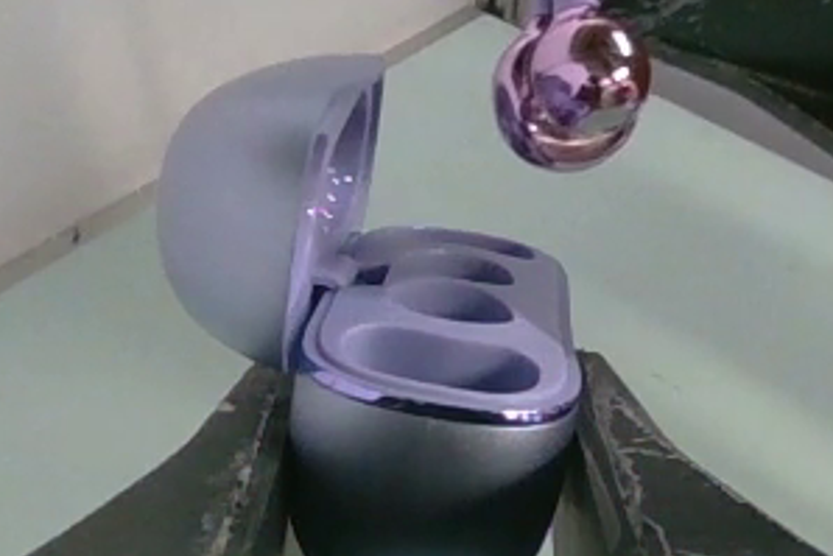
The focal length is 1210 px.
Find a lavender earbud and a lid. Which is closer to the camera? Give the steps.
Lavender earbud: at (574, 68), depth ≈ 13.6 cm
Lid: at (269, 146), depth ≈ 11.1 cm
Comparison: 11.1 < 13.6
Closer to the camera: lid
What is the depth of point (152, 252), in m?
0.715
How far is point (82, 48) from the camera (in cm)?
68.1
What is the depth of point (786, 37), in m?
0.138
